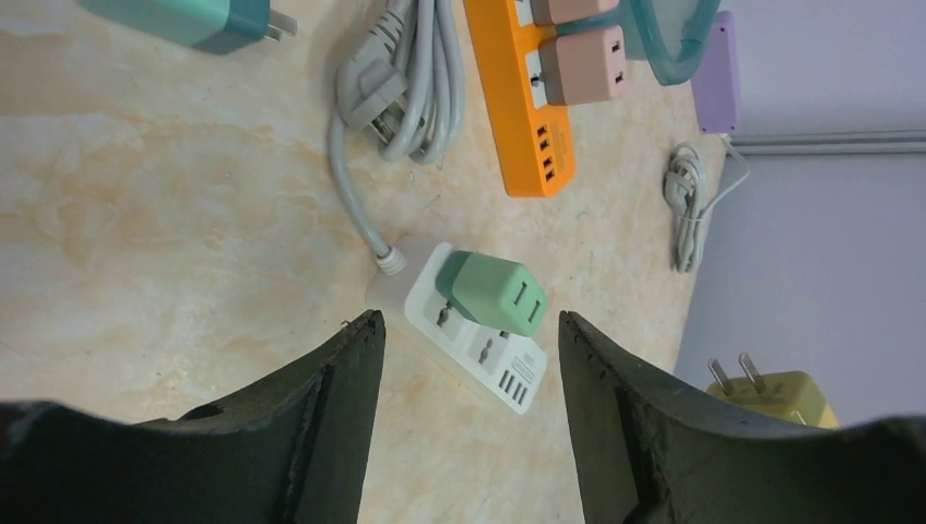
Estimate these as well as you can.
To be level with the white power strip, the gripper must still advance seven centimetres.
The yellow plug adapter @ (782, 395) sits twelve centimetres from the gripper's fingertips.
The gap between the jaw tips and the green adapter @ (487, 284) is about eight centimetres.
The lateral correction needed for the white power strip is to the right.
